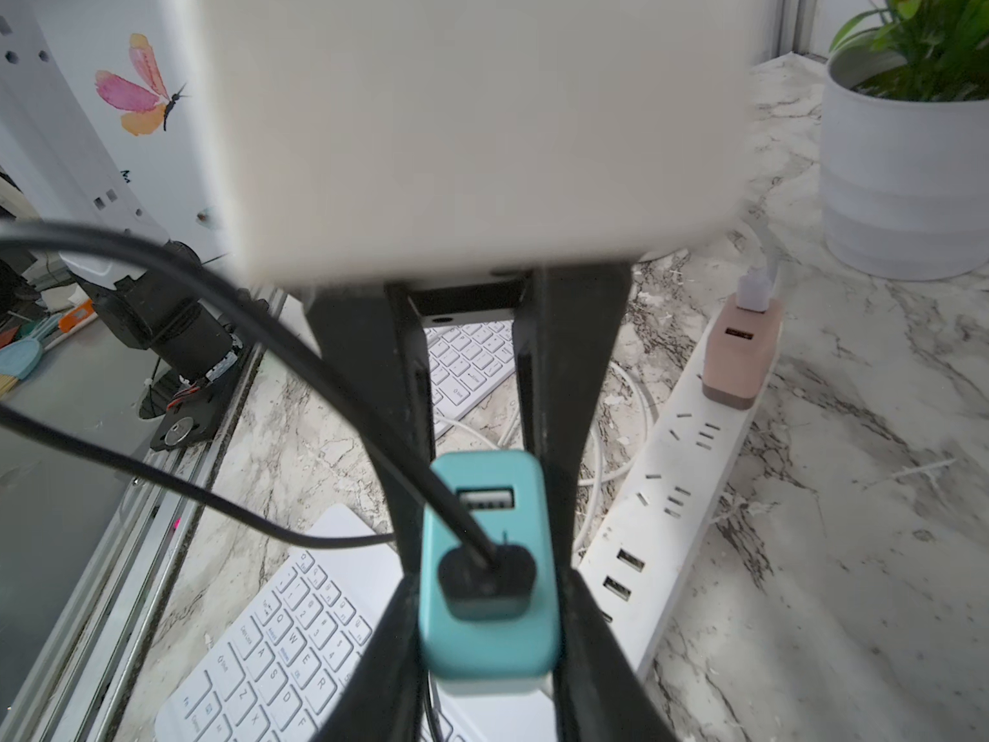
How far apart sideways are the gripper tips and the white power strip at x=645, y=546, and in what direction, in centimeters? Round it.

Close to 8 centimeters to the right.

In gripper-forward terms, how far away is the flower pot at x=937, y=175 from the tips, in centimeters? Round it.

That'd be 18 centimeters.

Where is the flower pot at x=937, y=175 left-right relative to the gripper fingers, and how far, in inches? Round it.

Best guess: 10 inches to the right.

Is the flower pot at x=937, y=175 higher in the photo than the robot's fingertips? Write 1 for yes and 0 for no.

1.

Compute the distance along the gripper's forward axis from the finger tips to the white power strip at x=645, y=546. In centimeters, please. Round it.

Around 9 centimeters to go.

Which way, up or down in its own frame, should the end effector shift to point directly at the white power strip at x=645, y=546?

It's down in the gripper's frame.

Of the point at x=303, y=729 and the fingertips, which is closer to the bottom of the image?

The point at x=303, y=729 is nearer the bottom of the image than the fingertips.

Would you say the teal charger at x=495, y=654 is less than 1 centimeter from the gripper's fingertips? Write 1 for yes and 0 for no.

0

